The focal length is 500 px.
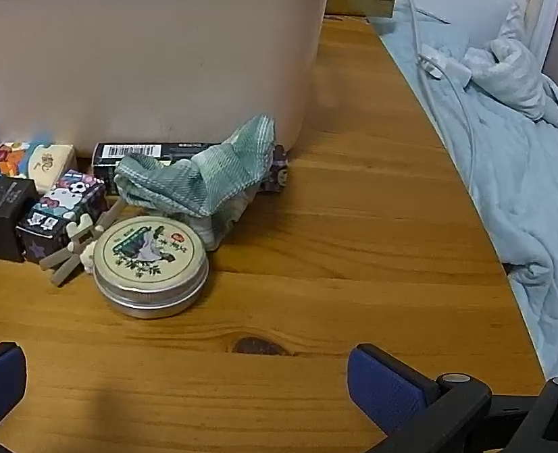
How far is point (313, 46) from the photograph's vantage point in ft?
0.915

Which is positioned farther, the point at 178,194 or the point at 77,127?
the point at 77,127

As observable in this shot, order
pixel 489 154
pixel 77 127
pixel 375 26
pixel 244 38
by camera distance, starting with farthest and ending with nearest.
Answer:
pixel 375 26, pixel 489 154, pixel 77 127, pixel 244 38

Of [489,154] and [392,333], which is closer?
[392,333]

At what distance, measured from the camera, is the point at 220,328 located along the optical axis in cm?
22.7

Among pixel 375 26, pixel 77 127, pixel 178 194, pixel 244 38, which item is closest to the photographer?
pixel 178 194

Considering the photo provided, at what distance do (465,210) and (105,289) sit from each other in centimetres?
23.0

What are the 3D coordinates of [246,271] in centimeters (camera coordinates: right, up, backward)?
(-1.6, -2.3, -25.6)

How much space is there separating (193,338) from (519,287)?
403mm

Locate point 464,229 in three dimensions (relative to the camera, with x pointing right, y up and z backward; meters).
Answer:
(0.118, -0.002, -0.304)

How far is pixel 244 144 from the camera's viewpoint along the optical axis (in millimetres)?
232

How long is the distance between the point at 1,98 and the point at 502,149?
1.666ft

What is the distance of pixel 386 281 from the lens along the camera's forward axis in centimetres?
26.3

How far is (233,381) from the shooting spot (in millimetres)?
207

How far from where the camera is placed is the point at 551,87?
637 mm

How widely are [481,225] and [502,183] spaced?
226 millimetres

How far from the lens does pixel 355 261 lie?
0.271m

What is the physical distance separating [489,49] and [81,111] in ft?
2.117

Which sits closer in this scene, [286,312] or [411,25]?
[286,312]

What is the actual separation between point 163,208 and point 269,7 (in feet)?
0.386

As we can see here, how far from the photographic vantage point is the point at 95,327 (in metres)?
0.216

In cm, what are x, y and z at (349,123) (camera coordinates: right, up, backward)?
(5.6, 7.9, -38.4)

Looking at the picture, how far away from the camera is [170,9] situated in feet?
0.776
